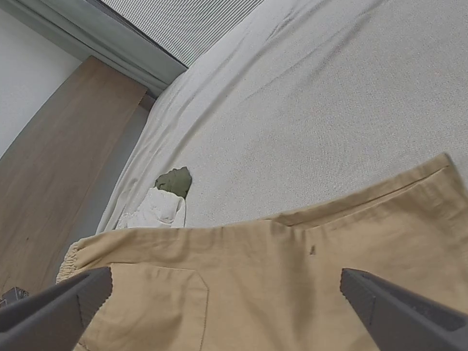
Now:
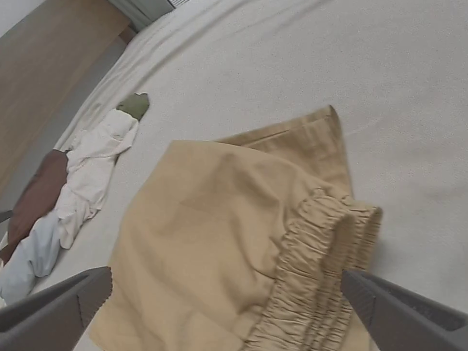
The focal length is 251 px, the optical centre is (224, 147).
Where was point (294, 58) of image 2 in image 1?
[345, 108]
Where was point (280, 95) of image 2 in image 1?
[345, 156]
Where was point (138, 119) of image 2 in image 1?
[183, 196]
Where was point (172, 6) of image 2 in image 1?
[185, 66]
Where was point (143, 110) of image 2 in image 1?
[187, 186]
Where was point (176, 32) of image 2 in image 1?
[198, 93]
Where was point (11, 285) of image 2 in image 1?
out of view
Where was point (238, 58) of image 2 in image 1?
[279, 116]
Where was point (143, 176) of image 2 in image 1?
hidden
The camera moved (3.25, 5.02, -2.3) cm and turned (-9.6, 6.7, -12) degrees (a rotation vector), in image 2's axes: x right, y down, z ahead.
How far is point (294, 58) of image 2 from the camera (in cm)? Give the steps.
Same point in image 1: (345, 108)
Lens distortion: too large to triangulate
Estimated depth ≈ 31.5 cm
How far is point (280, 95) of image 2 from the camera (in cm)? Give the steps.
Same point in image 1: (345, 156)
Lens distortion: too large to triangulate
Estimated depth ≈ 28.9 cm
